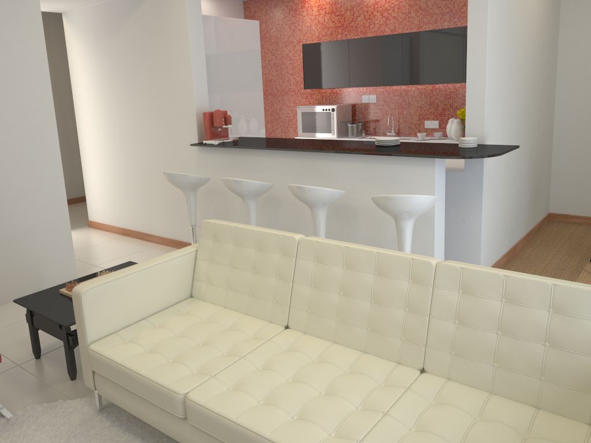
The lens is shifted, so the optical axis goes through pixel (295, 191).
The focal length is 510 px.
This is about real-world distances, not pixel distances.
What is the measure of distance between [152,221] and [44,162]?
1.64m

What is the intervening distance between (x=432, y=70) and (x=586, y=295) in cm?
491

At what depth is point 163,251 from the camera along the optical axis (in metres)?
5.70

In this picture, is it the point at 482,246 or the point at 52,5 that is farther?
the point at 52,5

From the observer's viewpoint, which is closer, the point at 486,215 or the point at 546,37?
the point at 486,215

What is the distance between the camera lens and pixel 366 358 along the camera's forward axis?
2.42m

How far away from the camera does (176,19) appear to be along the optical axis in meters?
5.11

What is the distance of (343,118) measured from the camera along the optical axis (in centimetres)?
742

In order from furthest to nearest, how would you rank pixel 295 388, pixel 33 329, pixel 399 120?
pixel 399 120
pixel 33 329
pixel 295 388

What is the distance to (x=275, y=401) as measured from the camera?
2.15m

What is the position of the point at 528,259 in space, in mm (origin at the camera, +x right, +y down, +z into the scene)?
(2260, 658, 4946)

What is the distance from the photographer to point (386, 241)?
4.08m

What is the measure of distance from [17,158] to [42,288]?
1.20 metres

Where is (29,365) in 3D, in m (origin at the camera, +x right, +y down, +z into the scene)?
(-1.76, 1.15, 3.38)

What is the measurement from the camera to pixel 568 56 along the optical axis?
19.0 ft

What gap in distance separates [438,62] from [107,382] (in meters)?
5.30

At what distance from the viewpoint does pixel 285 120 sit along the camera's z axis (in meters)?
8.46

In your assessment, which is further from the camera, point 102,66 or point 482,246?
point 102,66

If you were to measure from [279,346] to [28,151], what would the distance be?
3131mm

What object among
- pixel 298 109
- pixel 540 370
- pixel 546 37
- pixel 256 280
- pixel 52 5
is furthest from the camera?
pixel 298 109

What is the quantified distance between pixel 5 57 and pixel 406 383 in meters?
4.04

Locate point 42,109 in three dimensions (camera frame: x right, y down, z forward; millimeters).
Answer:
(-2242, -722, 4526)

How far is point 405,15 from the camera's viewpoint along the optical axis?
6.87 metres
